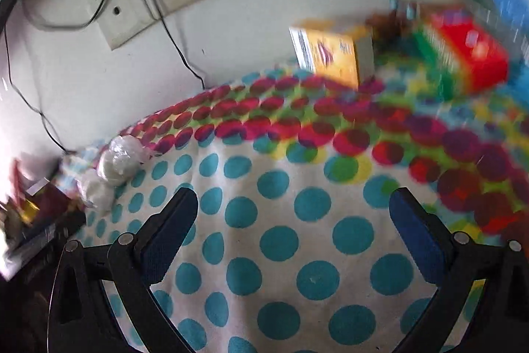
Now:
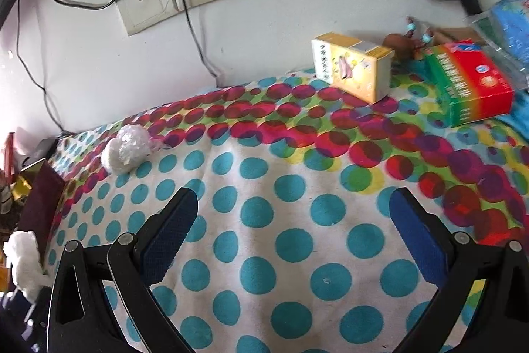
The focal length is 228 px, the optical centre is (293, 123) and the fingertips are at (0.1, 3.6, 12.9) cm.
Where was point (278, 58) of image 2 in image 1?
[260, 52]
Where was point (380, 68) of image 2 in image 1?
[360, 49]
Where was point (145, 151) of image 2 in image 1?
[136, 160]
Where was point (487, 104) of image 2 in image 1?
[479, 75]
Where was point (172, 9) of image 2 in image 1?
[149, 18]
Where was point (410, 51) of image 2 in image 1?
[395, 29]
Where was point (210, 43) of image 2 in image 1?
[190, 46]
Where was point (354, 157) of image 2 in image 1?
[338, 145]
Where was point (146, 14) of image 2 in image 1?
[125, 27]
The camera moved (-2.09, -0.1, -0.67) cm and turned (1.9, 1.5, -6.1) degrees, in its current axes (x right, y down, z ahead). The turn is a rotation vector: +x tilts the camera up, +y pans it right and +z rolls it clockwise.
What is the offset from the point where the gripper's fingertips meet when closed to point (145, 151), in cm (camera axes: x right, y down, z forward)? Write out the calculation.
In image 1: (136, 160)
Lens distortion: too large to triangulate
Estimated depth ≈ 20.0 cm
Right of the camera ≈ -15.5 cm
Down from the camera ≈ 2.9 cm
Offset = (right, down, depth) − fingertips = (-15.5, 2.9, 20.0) − (0.1, 3.6, 12.9) = (-15.6, -0.7, 7.1) cm
Between the fingers? no
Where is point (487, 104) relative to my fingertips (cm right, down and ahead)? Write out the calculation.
In image 1: (479, 75)
Lens distortion: too large to triangulate
Estimated depth ≈ 14.8 cm
Right of the camera ≈ 17.2 cm
Down from the camera ≈ -1.7 cm
Offset = (right, down, depth) − fingertips = (17.2, -1.7, 14.8) − (0.1, 3.6, 12.9) = (17.1, -5.3, 1.9) cm
Between the fingers? no
